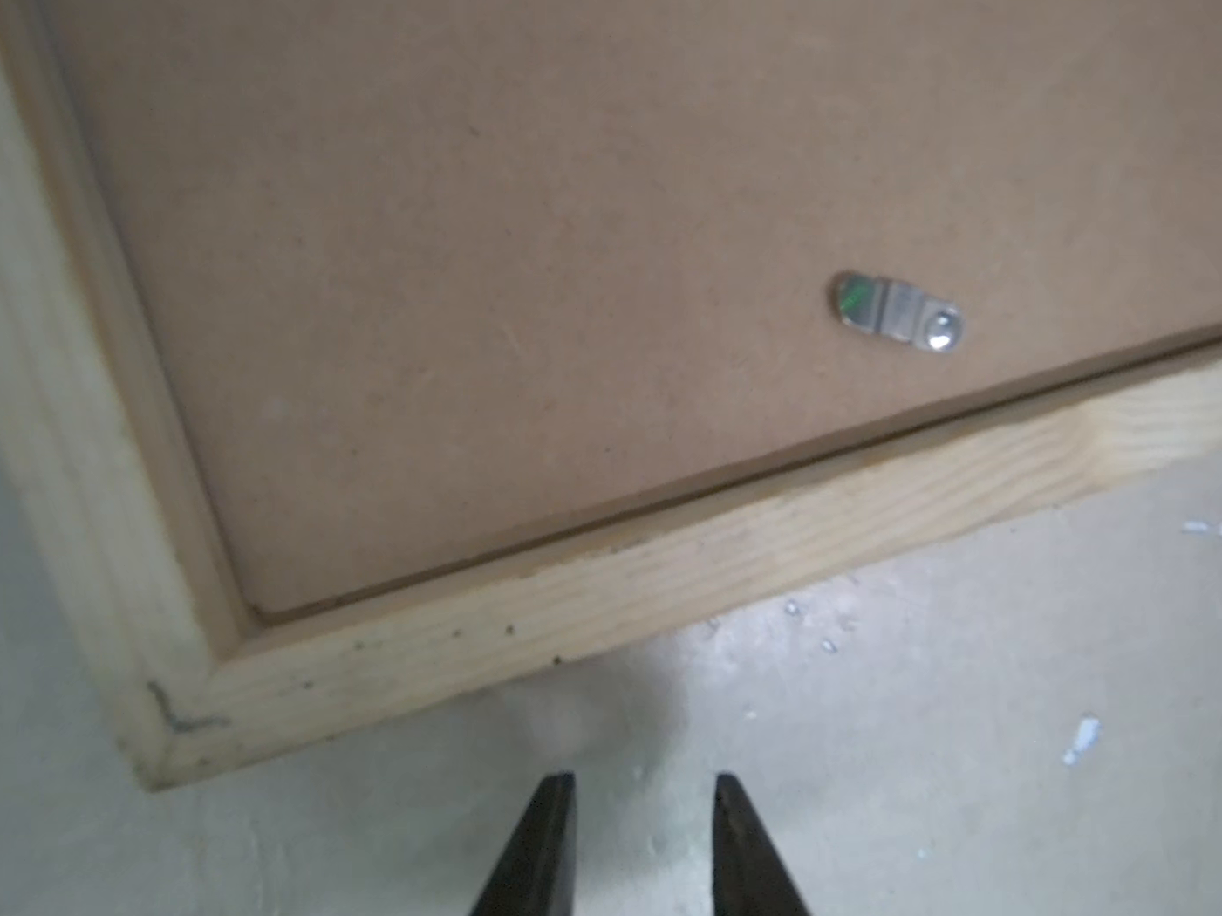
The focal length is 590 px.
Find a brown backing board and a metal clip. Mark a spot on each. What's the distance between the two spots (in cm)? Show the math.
Brown backing board: at (560, 286), depth ≈ 9.4 cm
Metal clip: at (900, 312), depth ≈ 10.1 cm
Difference in the image plane ≈ 5.8 cm
Depth difference = 10.1 − 9.4 = 0.7 cm
Distance = √(difference in the image plane² + depth difference²) = √(5.8² + 0.7²) = 5.8 cm
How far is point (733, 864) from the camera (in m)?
0.074
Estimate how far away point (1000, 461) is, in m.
0.097
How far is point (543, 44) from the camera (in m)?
0.091
